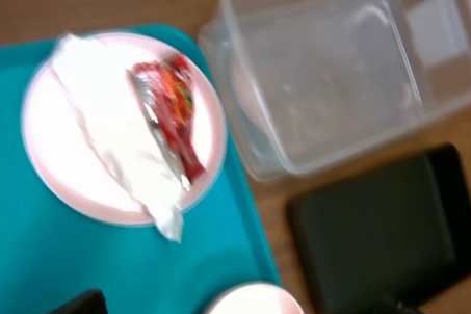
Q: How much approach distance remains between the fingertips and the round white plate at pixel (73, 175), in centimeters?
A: 21.1
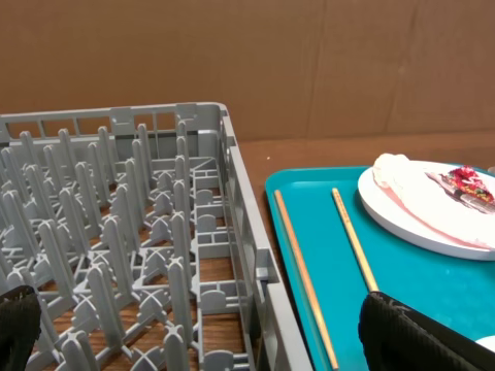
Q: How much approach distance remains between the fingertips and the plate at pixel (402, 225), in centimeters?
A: 22.5
